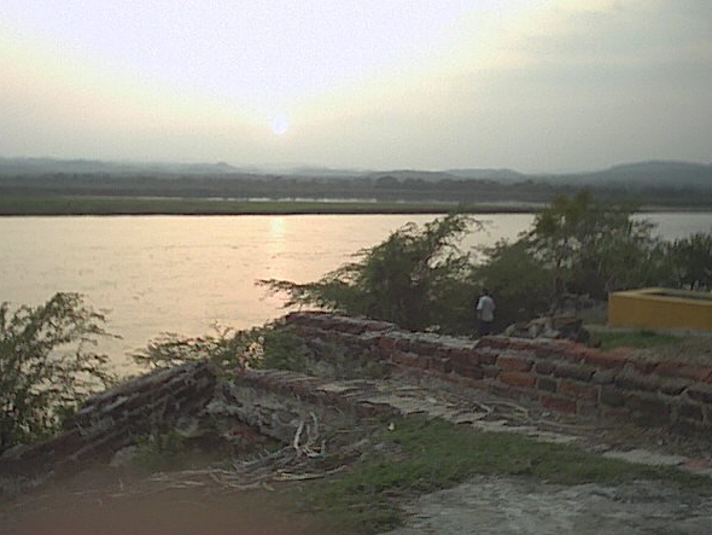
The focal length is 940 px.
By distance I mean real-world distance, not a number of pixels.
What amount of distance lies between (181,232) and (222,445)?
2361 cm

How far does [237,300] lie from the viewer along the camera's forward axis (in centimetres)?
1549

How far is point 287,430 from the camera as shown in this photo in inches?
218

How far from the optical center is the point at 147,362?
8.64 metres

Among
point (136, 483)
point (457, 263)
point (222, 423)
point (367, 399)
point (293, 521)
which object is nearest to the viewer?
point (293, 521)

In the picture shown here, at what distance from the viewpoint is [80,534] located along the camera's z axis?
3.53 metres

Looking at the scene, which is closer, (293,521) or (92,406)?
(293,521)

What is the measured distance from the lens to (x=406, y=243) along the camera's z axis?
44.4ft

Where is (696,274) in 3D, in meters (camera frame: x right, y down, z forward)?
(5.68, 0.12, 15.54)

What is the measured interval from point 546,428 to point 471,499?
1.32 meters

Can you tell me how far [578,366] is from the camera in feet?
16.6

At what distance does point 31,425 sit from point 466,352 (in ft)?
15.7

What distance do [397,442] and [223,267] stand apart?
15224 mm

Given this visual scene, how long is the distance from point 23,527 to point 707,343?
17.6 feet

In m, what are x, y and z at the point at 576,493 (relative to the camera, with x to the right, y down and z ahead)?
(0.83, 0.85, 3.54)

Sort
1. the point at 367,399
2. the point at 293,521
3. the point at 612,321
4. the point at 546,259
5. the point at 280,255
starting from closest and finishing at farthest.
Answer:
the point at 293,521
the point at 367,399
the point at 612,321
the point at 546,259
the point at 280,255

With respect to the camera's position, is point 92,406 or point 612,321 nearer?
point 92,406

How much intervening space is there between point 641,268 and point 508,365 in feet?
36.3

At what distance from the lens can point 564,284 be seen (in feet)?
52.9

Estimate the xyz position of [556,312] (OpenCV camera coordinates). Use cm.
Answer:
(321, 71, 1495)

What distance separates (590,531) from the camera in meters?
3.10

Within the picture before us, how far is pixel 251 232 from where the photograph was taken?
94.3 ft
